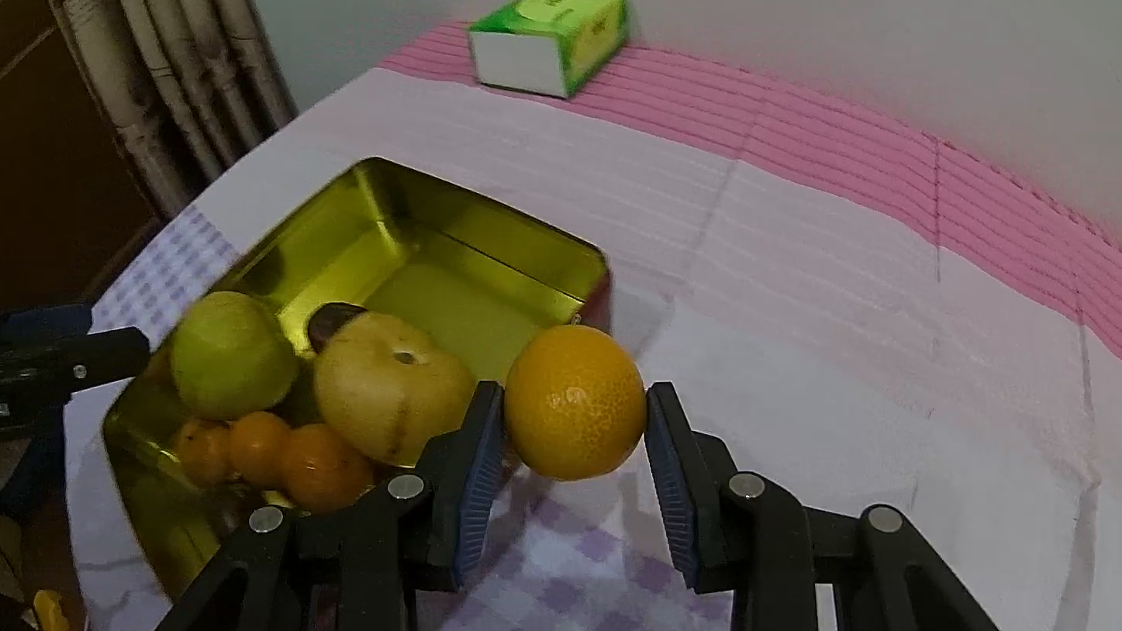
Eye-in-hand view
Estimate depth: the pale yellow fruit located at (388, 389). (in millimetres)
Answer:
155 millimetres.
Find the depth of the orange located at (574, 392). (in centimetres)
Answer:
10 centimetres.
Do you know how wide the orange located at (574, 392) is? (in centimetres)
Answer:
3 centimetres.
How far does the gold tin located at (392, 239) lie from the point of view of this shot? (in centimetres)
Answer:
28 centimetres.
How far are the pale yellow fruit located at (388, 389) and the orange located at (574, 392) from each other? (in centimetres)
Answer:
8 centimetres.
